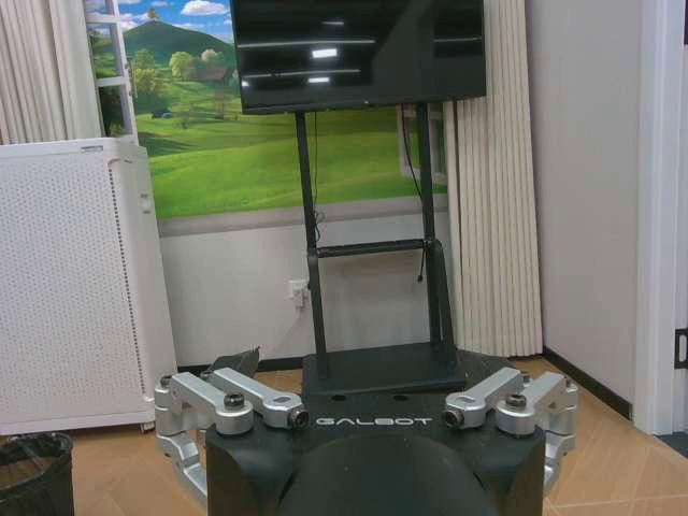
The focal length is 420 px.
Ranking the spot at pixel x=263, y=104 and the spot at pixel x=358, y=200 by depth, the farther comes out as the spot at pixel x=358, y=200.
The 3D distance between the spot at pixel x=586, y=174 and the spot at pixel x=263, y=104 comes to 4 ft.
The spot at pixel x=434, y=19 is at a depth of 5 ft.
The spot at pixel x=454, y=149 is more remote from the camera than the spot at pixel x=586, y=174 by 1 ft.
Looking through the camera, the spot at pixel x=424, y=115 is about 6 ft away.
The z-distance from the camera to the spot at pixel x=489, y=170 is 6 ft.
